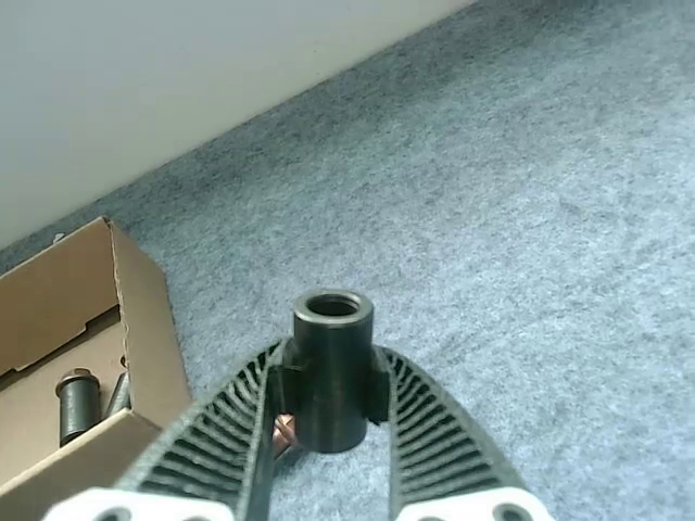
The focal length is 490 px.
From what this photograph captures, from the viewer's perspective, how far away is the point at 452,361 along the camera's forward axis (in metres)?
0.213

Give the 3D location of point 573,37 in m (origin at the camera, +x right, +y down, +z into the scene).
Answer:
(0.150, -0.156, 0.343)

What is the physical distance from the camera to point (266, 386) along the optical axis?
10.4 cm

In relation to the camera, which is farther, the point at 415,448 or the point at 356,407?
the point at 356,407

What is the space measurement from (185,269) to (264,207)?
67 mm

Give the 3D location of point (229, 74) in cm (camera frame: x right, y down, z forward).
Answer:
(-10.9, -15.6, 41.1)

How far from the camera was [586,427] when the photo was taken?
0.177m

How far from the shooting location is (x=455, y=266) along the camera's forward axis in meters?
0.246

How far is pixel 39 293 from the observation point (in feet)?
0.967

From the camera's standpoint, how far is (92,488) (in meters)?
0.203

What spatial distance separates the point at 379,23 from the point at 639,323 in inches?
13.16

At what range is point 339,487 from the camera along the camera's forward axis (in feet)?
0.635

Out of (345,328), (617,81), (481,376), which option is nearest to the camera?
(345,328)

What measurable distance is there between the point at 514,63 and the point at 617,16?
77 mm

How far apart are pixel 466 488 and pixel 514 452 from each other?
0.114 metres

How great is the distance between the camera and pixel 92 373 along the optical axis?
11.27 inches

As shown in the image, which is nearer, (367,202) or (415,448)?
(415,448)
